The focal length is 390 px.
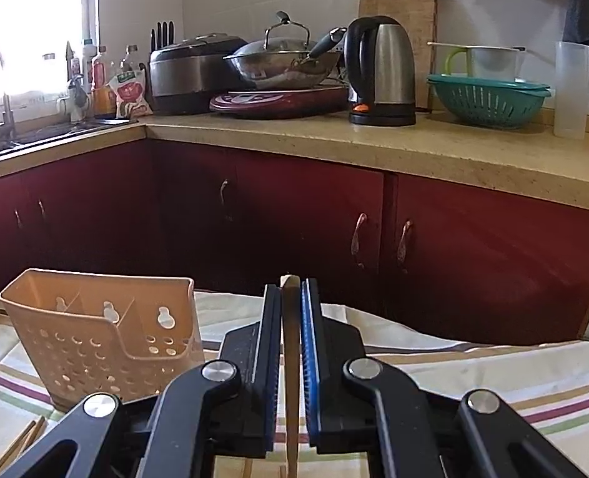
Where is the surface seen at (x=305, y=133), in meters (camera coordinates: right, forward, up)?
(0.020, 0.686, 0.194)

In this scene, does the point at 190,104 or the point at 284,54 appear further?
the point at 190,104

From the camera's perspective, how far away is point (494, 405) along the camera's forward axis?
67mm

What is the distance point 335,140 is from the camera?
0.620m

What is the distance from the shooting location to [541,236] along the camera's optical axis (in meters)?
0.474

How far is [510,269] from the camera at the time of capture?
1.730 feet

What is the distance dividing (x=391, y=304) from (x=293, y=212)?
256mm

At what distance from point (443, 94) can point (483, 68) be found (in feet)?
0.396

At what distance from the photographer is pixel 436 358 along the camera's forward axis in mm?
411

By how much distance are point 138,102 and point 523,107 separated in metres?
1.146

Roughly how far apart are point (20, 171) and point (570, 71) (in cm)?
125.2

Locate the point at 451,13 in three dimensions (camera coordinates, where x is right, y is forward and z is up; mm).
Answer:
(452, 880, 628)

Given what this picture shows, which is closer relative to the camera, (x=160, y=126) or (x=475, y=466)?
(x=475, y=466)

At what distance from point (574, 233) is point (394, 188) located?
297 millimetres

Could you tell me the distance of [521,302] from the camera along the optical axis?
1.752 ft

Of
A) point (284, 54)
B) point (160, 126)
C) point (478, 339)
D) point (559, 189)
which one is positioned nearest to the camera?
point (559, 189)

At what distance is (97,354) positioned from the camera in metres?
0.280

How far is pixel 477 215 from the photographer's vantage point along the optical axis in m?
0.527

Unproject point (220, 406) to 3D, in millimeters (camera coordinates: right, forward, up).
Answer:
(-16, 76, -37)

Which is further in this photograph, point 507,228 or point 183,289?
point 507,228

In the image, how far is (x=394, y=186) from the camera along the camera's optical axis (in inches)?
23.41

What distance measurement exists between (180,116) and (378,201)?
69.5cm

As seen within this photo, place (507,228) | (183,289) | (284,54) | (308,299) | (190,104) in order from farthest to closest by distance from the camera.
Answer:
(190,104) → (284,54) → (507,228) → (183,289) → (308,299)
